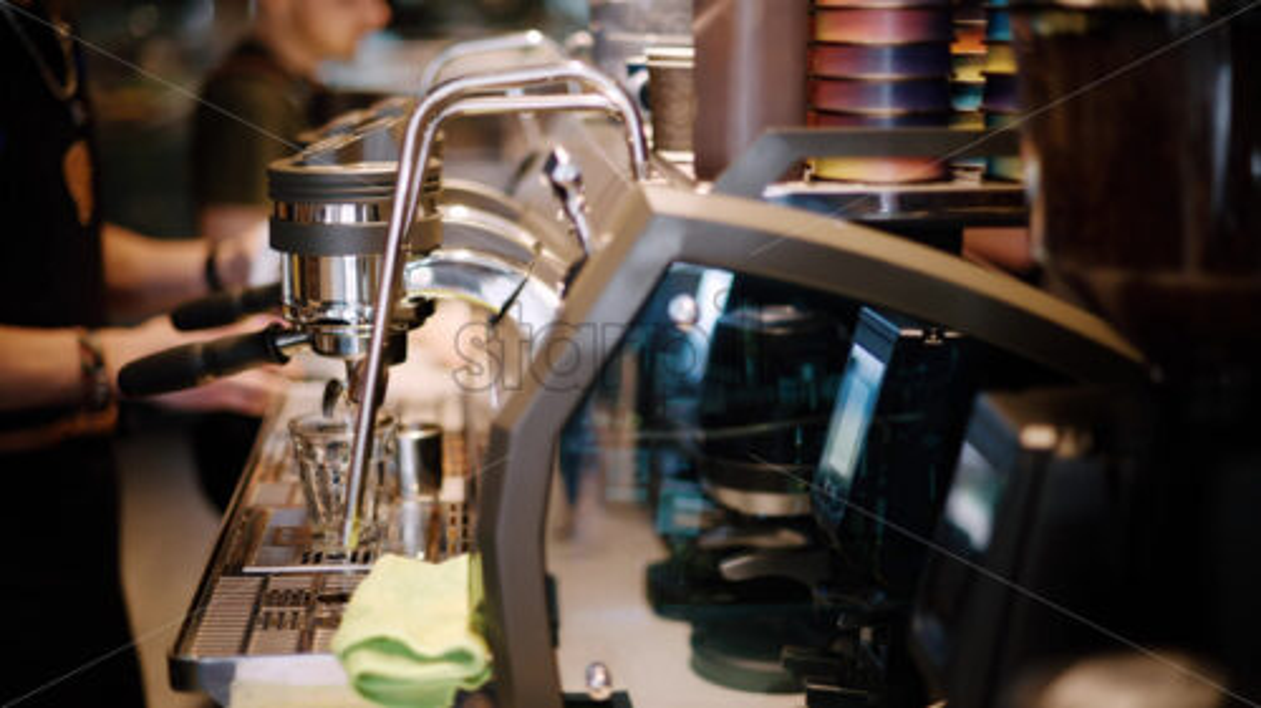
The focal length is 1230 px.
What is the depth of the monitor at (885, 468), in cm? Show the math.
Endpoints: (925, 324), (855, 577)
Physical span ≈ 15.1 cm
Span in pixels = √((925 − 855)² + (577 − 324)²) = 263 px
Depth = focal length × physical span / span in pixels = 1230 × 15.1 / 263 = 70.6 cm
